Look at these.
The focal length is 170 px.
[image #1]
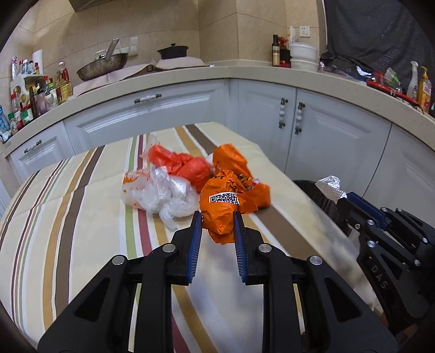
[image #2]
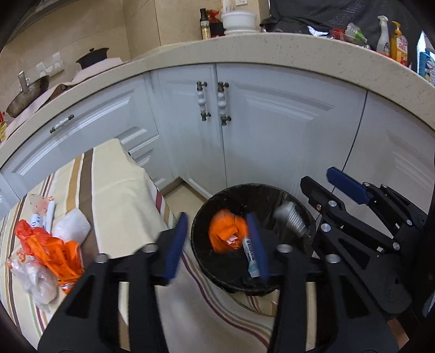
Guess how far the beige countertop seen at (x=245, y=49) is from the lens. about 24.4 cm
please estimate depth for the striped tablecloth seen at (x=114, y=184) about 21.7 cm
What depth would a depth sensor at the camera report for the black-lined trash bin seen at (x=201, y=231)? about 37.3 cm
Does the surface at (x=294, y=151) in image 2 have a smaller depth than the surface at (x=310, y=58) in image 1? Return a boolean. true
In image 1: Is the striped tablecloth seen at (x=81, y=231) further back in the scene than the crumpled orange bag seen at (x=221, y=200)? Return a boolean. true
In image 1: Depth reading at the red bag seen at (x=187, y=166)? about 21.9 cm
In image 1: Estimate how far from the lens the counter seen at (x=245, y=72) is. about 62.0 cm
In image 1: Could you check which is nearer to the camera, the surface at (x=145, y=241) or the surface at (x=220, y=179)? the surface at (x=220, y=179)
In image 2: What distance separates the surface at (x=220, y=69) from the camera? about 34.3 cm
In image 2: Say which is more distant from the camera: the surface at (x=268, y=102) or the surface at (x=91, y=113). the surface at (x=91, y=113)
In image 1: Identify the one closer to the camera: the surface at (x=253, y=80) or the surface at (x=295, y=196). the surface at (x=295, y=196)
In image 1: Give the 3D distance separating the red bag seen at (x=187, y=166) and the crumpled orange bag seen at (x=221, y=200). about 11.3 cm
